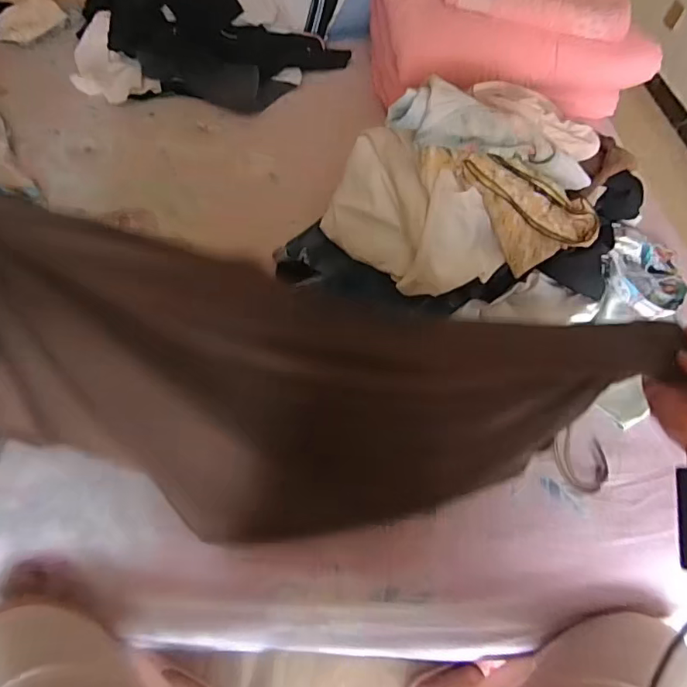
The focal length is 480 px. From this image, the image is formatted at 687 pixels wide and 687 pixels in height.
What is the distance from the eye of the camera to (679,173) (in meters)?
1.910

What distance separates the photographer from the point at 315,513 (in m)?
0.683

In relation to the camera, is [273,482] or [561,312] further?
[561,312]

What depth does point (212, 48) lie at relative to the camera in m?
1.098

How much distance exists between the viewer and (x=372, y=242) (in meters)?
0.743

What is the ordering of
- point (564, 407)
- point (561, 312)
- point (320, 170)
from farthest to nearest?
point (320, 170)
point (561, 312)
point (564, 407)

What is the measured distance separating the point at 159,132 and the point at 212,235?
12.85 inches

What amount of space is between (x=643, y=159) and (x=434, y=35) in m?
1.540

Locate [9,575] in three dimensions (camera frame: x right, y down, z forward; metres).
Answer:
(-0.439, 0.300, 0.654)

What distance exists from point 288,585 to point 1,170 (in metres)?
0.936

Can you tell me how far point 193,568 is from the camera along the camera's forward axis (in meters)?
0.657

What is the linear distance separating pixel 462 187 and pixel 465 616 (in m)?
0.573

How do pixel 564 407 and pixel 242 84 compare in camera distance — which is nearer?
pixel 564 407

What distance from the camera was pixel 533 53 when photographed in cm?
94.7

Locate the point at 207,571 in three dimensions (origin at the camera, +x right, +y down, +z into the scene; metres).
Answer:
(-0.178, 0.290, 0.660)

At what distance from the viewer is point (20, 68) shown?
116.0cm

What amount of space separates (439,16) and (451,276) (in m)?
0.627

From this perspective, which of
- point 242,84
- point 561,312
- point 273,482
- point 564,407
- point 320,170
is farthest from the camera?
point 242,84

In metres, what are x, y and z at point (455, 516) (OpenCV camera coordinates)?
(0.144, 0.219, 0.677)

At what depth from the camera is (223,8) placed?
1091mm

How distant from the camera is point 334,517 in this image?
2.241ft

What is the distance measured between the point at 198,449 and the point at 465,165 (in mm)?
525

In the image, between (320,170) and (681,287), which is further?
(320,170)
